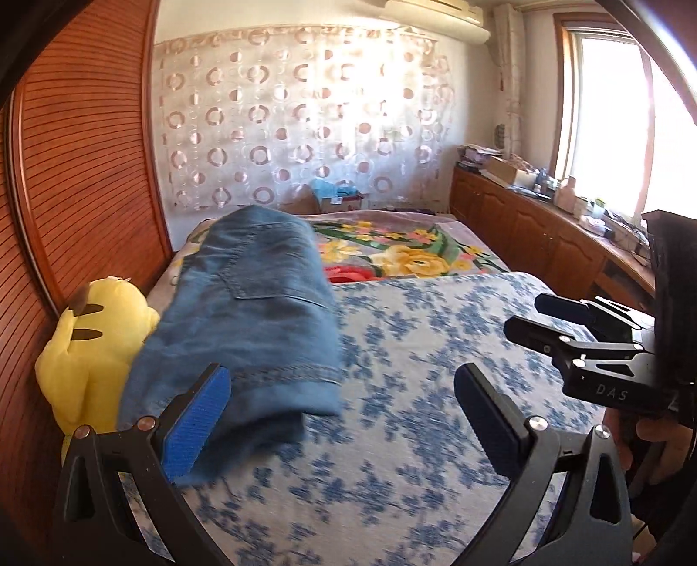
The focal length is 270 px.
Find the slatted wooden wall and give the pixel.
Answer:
(65, 174)

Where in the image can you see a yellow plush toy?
(82,348)

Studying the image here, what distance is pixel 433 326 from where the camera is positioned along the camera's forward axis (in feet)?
1.112

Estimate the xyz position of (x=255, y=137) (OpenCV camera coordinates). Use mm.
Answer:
(-602, -1087, 1604)

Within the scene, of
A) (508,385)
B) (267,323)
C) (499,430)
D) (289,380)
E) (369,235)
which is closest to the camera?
(499,430)

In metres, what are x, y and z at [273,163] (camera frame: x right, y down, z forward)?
(-0.488, -0.928, 1.743)

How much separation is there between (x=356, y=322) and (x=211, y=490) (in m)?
0.255

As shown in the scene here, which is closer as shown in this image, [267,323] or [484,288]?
[267,323]

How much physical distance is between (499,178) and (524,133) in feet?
1.820

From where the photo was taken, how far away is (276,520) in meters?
0.146

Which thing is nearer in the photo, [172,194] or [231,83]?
[231,83]

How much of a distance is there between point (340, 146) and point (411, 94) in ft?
2.303

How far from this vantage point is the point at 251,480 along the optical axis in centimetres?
17.4

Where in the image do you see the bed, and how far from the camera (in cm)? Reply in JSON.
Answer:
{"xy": [435, 392], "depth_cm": 25.3}

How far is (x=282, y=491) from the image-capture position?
16.8cm

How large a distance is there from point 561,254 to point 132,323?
180.3 centimetres

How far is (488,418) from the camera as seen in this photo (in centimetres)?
7.8

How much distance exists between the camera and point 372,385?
262 millimetres

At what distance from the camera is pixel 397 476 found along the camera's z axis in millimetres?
181

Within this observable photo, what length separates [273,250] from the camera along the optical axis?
0.920ft
